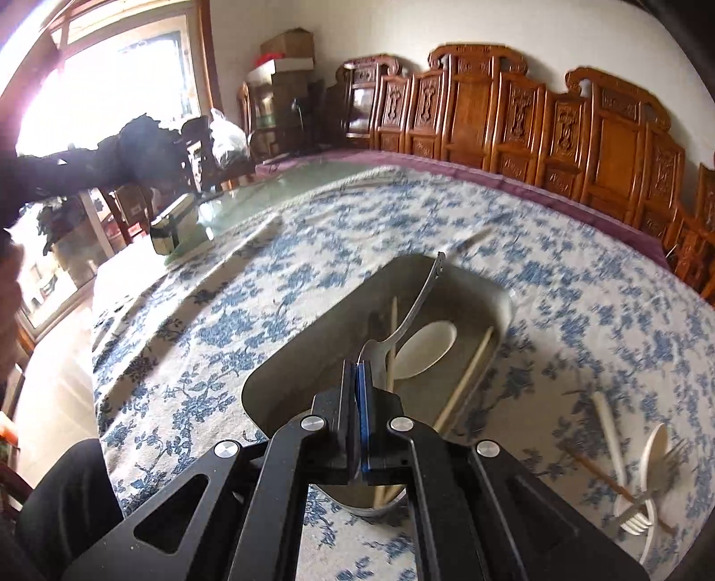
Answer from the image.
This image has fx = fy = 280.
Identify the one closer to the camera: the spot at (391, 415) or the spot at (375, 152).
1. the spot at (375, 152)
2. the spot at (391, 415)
2

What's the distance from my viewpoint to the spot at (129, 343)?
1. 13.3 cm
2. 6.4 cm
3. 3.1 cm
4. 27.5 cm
4

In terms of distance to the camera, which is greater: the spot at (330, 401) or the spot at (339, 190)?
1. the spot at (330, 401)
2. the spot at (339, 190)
2

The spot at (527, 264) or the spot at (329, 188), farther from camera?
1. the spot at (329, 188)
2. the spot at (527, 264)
1

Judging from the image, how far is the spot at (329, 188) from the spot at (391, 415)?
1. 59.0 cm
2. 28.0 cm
1

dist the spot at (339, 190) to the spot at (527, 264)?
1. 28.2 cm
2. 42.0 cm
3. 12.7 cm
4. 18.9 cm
2

